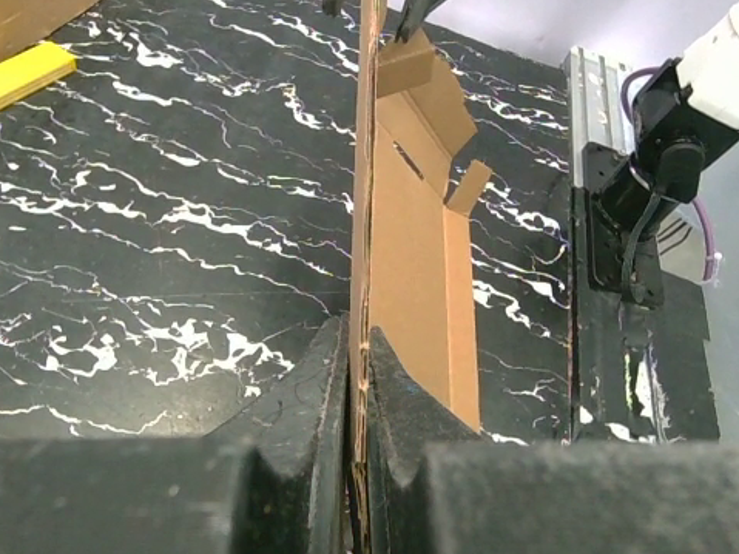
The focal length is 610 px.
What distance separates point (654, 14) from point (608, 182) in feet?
0.956

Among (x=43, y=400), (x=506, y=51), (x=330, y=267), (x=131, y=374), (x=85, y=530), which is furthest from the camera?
(x=506, y=51)

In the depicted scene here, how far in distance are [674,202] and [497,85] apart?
242mm

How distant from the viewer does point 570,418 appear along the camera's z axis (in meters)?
0.442

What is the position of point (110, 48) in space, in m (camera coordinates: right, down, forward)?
(-0.234, -0.207, 0.536)

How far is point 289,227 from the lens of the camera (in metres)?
0.473

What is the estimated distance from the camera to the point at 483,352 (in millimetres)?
454

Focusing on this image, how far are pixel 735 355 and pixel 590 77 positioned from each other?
38.0cm

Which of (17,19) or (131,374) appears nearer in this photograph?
(131,374)

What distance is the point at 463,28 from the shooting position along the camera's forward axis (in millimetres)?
747

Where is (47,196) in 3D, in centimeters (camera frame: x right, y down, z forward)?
(-23.2, -5.8, 42.8)

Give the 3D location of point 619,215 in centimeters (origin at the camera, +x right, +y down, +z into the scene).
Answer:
(23.2, -5.8, 56.2)

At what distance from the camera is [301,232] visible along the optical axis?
1.550 ft

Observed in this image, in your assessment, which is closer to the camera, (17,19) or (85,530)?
(85,530)

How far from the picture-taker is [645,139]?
0.495 metres

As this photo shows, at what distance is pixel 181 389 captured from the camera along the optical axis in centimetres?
37.4

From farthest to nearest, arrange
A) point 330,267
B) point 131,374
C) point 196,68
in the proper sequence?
point 196,68
point 330,267
point 131,374

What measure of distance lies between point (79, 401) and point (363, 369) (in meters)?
0.300

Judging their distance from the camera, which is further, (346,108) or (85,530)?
(346,108)

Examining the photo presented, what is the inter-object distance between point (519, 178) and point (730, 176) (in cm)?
29.4

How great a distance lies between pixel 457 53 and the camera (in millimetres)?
691

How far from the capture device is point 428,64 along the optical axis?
1.081ft

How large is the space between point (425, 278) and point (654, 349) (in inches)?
9.25
